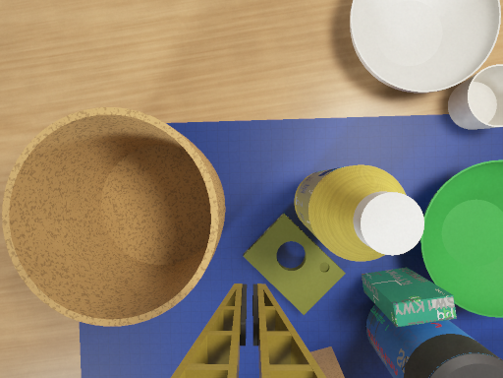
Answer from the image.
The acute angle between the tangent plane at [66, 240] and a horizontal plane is 86 degrees.
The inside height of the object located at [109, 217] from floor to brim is 0.110 metres.
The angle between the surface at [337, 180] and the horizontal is 63 degrees.
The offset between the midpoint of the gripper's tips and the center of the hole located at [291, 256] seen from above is 0.038 metres.
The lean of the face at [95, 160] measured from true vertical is 6 degrees.
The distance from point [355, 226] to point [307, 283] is 0.166 metres.
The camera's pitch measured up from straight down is 2 degrees.
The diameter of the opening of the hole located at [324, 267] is 0.010 metres.
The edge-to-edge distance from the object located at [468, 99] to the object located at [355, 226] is 0.110 metres.
